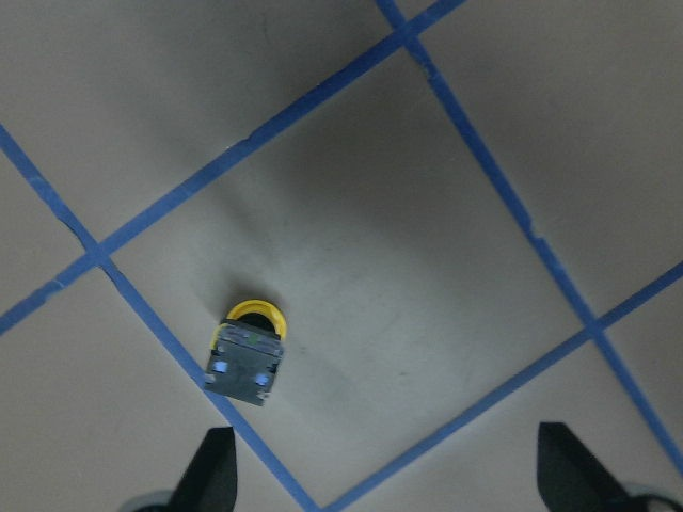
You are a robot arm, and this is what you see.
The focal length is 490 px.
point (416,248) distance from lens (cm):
33.3
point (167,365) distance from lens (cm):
33.5
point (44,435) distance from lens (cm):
33.7
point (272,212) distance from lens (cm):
32.2
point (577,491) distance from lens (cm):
12.0
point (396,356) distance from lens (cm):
34.6
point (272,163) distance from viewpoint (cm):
31.7
